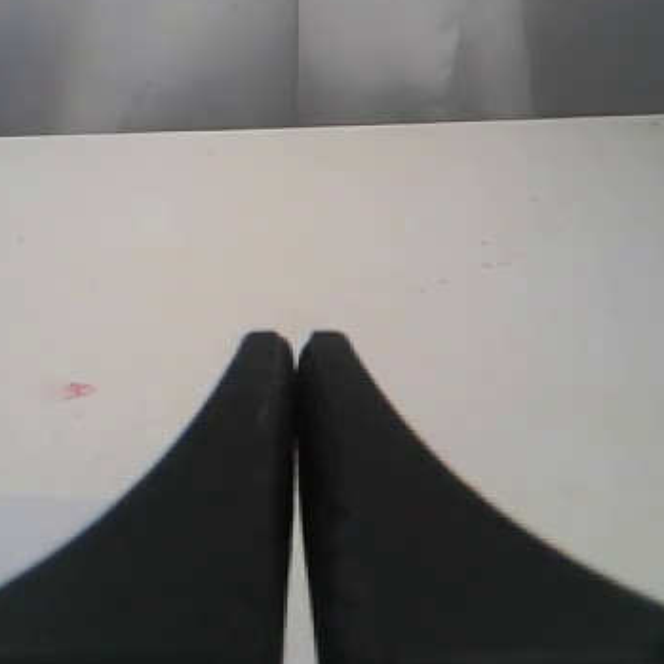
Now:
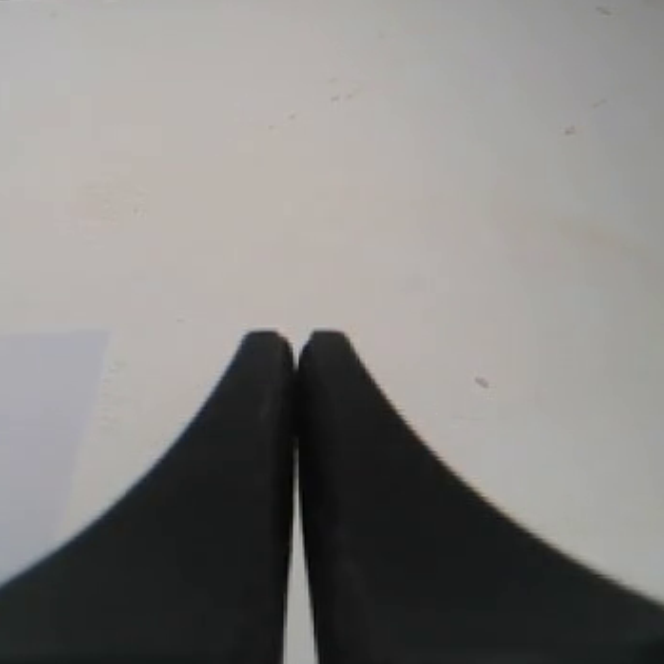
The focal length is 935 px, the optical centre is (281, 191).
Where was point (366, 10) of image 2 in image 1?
[516, 174]
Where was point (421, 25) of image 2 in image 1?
[575, 194]
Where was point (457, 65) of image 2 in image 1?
[616, 243]
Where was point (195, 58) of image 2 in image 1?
[339, 216]
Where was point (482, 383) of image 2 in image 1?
hidden
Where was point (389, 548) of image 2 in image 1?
on the gripper
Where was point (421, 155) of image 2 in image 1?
[581, 345]
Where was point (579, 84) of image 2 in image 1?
out of view
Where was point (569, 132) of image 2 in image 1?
out of view
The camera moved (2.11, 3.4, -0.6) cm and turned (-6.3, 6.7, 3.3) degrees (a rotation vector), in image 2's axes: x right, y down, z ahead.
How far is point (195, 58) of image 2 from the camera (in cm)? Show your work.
Same point in image 1: (339, 216)
Lens distortion: small
Corrected for the turn = (339, 216) rotated by (6.3, -6.7, -3.3) degrees = (228, 113)
Shift in y = 113 − 58 = 55 px
Pixels from centre = 113 − 191 = -78 px
Depth = (focal length × move down − pixels from centre × move ahead) / shift = (935 × 3.4 − (-78) × (-0.6)) / 55 = (3179 − 46.8) / 55 = 3132.2 / 55 = 56.9 cm
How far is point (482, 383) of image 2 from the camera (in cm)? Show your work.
Same point in image 1: hidden, so can't triangulate
Estimated depth ≈ 34.9 cm
